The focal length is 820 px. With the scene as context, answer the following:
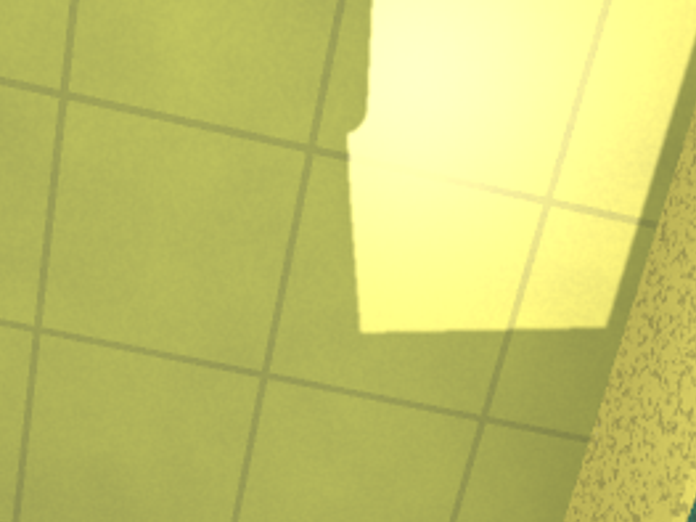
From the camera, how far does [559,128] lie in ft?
0.404

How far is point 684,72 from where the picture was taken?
122 mm

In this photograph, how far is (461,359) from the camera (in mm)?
131

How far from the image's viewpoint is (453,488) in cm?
13.6

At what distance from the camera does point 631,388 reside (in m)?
0.122

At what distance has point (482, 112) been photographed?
12.2 centimetres

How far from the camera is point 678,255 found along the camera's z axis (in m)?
0.116
